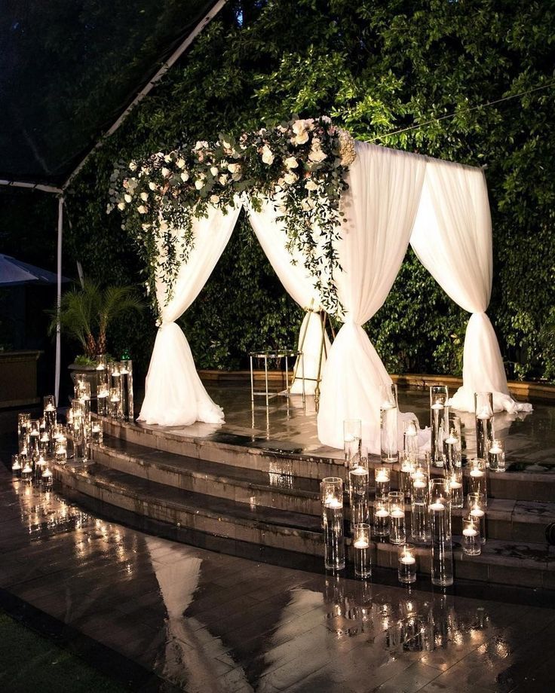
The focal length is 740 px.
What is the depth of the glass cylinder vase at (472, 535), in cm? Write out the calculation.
Opposite edges: (471, 519), (471, 556)
Real span ≈ 20.4 cm
Apparent span = 556 − 519 = 37 px
Distance from the camera = focal length × real span ÷ apparent span = 740 × 20.4 ÷ 37 = 408.0 cm
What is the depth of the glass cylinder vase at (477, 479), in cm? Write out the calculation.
Opposite edges: (484, 460), (484, 505)
Real span ≈ 26.9 cm
Apparent span = 505 − 460 = 45 px
Distance from the camera = focal length × real span ÷ apparent span = 740 × 26.9 ÷ 45 = 442.4 cm
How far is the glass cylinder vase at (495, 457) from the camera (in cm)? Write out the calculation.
Opposite edges: (495, 438), (497, 472)
Real span ≈ 22.2 cm
Apparent span = √((497 − 495)² + (472 − 438)²) = 34 px
Distance from the camera = focal length × real span ÷ apparent span = 740 × 22.2 ÷ 34 = 483.2 cm
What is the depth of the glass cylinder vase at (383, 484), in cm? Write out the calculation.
Opposite edges: (382, 465), (382, 499)
Real span ≈ 21.0 cm
Apparent span = 499 − 465 = 34 px
Distance from the camera = focal length × real span ÷ apparent span = 740 × 21.0 ÷ 34 = 457.1 cm
